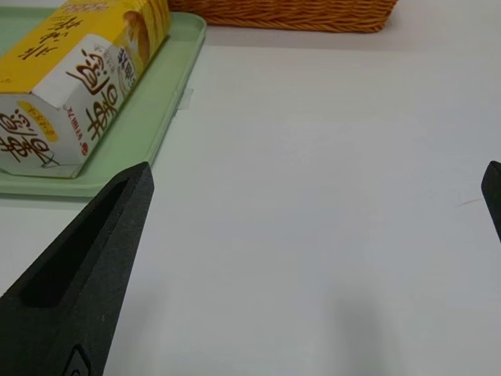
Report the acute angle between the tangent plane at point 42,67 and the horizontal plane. 1°
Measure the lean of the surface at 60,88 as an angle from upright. 51°
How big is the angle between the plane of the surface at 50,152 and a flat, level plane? 84°
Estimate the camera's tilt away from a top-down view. 47°
